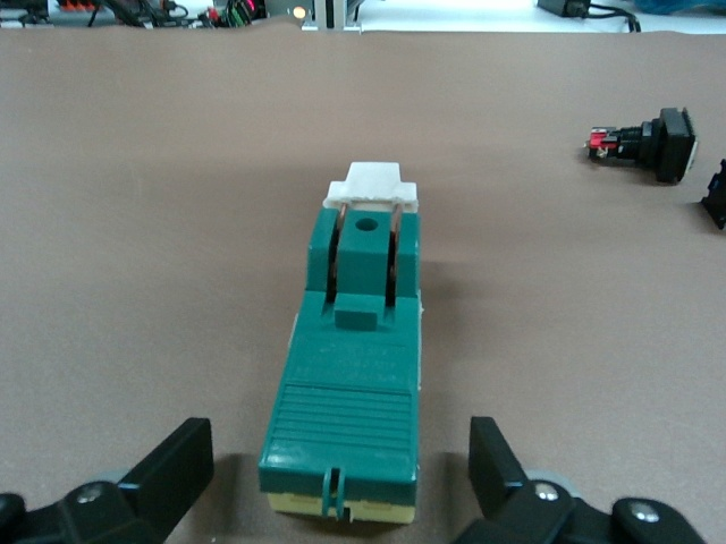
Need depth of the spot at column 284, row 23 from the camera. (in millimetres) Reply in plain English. Relative to the camera, the spot at column 284, row 23 sits at a depth of 641 mm.
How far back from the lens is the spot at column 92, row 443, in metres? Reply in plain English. In this image, the depth of the spot at column 92, row 443 is roughly 0.152 m.
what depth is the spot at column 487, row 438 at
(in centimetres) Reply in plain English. The camera sees the spot at column 487, row 438 at a depth of 13.3 cm.
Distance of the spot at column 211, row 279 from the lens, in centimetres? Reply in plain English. The spot at column 211, row 279 has a depth from the camera of 21.8 cm.
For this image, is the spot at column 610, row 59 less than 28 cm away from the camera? No
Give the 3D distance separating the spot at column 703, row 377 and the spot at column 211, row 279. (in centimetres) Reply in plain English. The segment joining the spot at column 703, row 377 and the spot at column 211, row 279 has a length of 22.1 cm.
